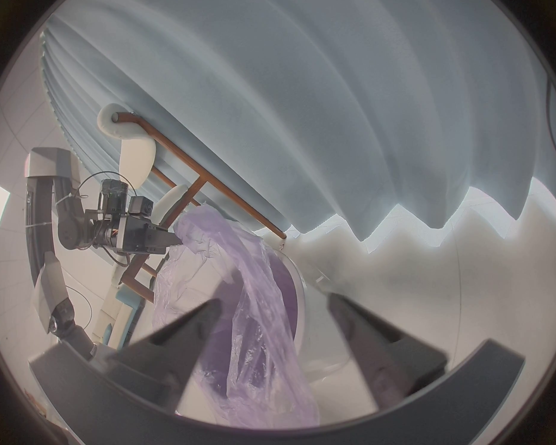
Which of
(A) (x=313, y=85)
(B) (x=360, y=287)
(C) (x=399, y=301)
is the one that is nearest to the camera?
(A) (x=313, y=85)

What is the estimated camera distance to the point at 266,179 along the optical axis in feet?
1.34

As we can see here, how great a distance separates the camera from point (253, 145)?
0.35 meters

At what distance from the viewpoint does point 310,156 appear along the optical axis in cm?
25.3

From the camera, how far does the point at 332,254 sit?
436 millimetres

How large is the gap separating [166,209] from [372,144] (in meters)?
0.51

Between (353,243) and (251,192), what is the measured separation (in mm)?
354

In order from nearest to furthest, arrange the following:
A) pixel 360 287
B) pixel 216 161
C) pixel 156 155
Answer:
pixel 360 287
pixel 216 161
pixel 156 155

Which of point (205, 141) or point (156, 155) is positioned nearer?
point (205, 141)

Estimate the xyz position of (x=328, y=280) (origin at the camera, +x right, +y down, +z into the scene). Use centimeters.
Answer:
(13.8, 15.8, 39.3)

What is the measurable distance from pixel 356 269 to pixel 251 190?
39.0 cm

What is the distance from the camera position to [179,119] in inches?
11.28

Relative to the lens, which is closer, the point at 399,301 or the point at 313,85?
the point at 313,85

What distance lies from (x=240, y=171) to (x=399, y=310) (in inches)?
19.09

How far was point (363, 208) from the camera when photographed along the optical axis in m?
0.34

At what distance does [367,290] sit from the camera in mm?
308

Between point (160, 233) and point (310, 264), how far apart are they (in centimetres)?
40.6

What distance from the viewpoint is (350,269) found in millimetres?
369

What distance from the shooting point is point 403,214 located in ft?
1.11

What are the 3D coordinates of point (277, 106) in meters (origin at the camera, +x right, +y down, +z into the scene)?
(0.000, -0.175, 0.200)

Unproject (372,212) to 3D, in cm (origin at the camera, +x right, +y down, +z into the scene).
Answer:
(23.7, -2.6, 35.4)

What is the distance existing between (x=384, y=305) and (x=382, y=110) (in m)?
0.36

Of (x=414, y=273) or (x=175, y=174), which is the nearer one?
(x=414, y=273)
